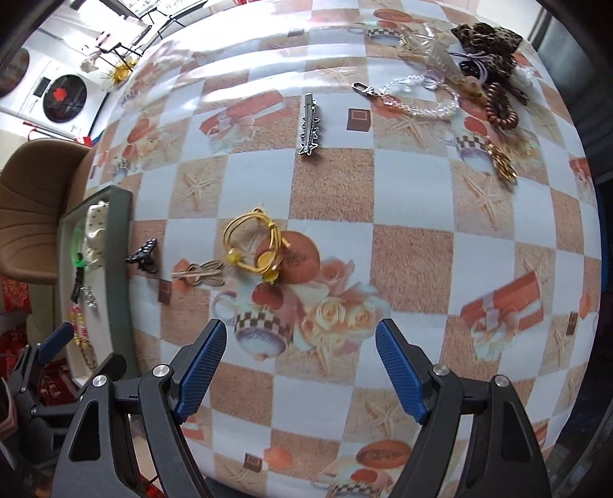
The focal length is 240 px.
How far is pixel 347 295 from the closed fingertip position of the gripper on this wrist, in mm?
56

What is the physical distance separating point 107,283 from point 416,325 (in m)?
0.304

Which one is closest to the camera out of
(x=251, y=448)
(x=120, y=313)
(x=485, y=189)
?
(x=485, y=189)

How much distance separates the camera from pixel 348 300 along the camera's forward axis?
17.1cm

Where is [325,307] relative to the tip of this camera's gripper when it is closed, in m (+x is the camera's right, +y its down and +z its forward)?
(0.018, -0.002, 0.046)

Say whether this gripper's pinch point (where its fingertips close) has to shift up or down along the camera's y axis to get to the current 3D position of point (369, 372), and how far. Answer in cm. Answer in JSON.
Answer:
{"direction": "down", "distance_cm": 5.0}

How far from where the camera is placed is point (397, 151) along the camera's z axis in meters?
0.166

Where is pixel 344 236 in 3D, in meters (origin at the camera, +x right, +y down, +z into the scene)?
(0.033, -0.019, 0.174)

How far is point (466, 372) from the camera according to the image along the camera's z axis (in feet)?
0.473

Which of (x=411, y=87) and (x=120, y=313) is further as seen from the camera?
(x=120, y=313)

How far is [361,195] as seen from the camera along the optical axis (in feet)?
0.565

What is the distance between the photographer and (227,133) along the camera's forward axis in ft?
0.669

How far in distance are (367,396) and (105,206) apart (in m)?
0.332

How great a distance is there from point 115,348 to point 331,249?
0.836 feet

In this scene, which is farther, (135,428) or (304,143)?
(135,428)

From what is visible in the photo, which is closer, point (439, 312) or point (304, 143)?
point (439, 312)

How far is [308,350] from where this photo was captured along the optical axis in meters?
0.176

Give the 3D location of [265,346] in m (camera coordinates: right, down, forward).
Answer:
(-0.029, 0.070, 0.184)

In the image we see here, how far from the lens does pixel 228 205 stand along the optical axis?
19.8 centimetres

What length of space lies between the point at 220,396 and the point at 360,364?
0.137m

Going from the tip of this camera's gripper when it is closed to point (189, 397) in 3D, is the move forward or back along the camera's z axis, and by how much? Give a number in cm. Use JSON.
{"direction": "back", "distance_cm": 6.3}

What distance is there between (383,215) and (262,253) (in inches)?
3.90

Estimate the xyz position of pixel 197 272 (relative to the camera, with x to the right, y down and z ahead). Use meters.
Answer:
(-0.093, 0.010, 0.201)

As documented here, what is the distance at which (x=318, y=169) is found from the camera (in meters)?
0.181

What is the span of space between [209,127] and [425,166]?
0.215 meters

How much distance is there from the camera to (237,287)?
0.192 m

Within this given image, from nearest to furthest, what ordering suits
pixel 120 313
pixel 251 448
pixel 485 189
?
pixel 485 189 < pixel 251 448 < pixel 120 313
